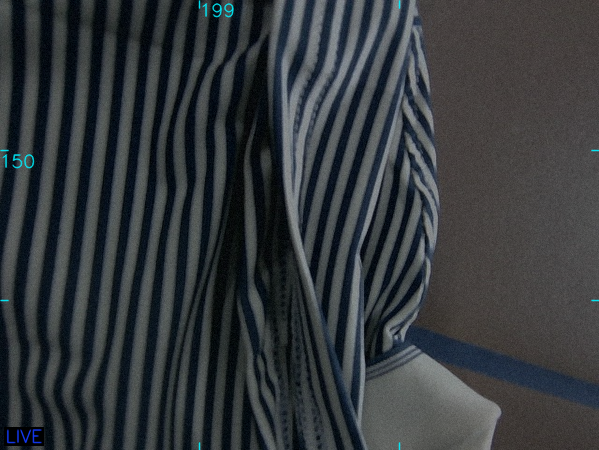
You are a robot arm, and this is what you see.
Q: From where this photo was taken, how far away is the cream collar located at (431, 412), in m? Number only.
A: 0.14
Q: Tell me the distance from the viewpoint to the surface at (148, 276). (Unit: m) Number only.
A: 0.13
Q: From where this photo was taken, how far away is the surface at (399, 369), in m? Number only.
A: 0.14
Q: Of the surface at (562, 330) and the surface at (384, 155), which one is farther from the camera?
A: surface at (562, 330)
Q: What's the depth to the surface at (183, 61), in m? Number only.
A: 0.13
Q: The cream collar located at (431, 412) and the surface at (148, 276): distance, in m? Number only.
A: 0.10
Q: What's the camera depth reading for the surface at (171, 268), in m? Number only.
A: 0.13
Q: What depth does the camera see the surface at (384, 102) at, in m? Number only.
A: 0.14
